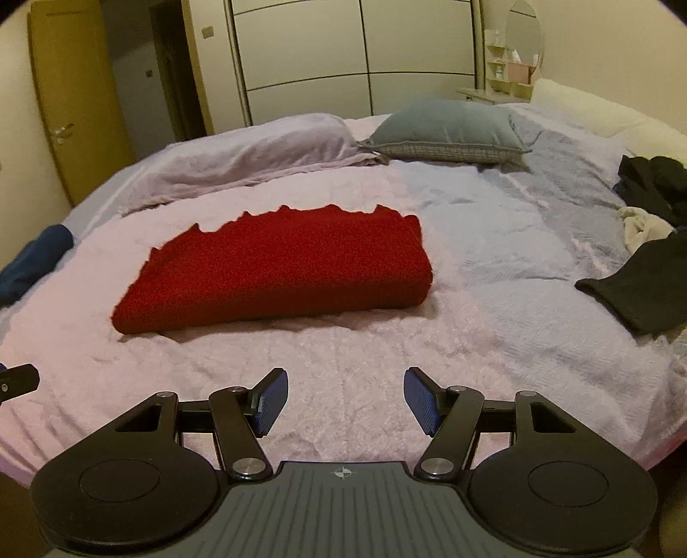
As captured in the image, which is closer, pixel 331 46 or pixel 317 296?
pixel 317 296

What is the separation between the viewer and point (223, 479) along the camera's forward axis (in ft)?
0.181

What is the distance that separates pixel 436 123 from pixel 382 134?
150mm

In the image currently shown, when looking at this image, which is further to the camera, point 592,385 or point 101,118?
point 101,118

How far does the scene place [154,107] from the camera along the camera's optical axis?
2.539 m

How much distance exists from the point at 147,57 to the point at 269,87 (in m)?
1.721

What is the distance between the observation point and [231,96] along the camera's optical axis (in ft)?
6.380

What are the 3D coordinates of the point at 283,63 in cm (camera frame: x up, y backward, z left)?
(165.5, -182.3, 38.0)

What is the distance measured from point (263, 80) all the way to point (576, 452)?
8.242ft

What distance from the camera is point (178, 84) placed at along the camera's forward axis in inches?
101.02

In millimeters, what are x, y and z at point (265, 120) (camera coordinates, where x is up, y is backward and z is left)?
(1311, -2109, 531)

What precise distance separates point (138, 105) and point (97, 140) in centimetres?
128.7

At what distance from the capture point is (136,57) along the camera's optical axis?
2.101 m

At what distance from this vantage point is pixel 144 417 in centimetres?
7.3

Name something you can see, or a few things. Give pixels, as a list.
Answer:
- folded dark blue garment (30,262)
- red knitted garment (279,275)

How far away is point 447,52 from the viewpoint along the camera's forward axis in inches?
69.03

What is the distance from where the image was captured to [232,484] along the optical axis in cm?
5.4

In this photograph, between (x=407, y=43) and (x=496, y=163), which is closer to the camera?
(x=496, y=163)
